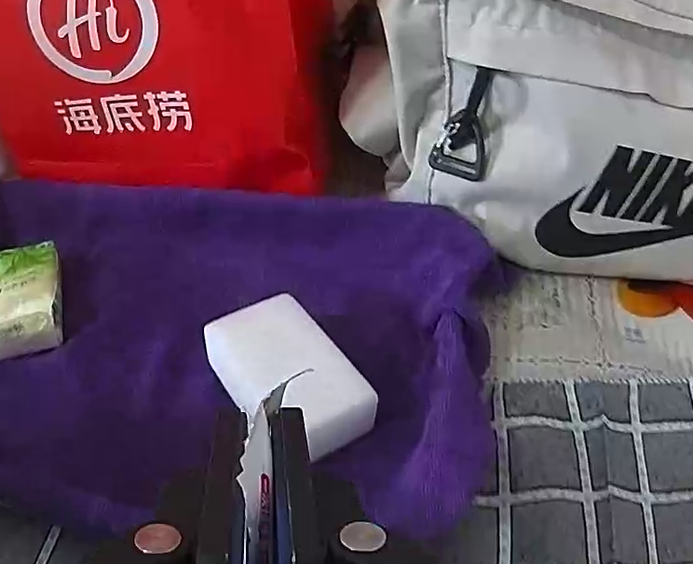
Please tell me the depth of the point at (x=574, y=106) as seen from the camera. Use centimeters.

Roughly 27.2 centimeters.

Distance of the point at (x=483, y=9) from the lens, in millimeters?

About 265 millimeters from the camera.

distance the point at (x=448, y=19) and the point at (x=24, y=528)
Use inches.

About 13.3 inches.

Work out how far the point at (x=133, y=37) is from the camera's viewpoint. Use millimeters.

Roughly 281 millimeters from the viewpoint.

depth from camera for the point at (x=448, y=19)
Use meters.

Depth: 0.277 meters.

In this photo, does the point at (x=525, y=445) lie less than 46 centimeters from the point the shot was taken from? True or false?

True.

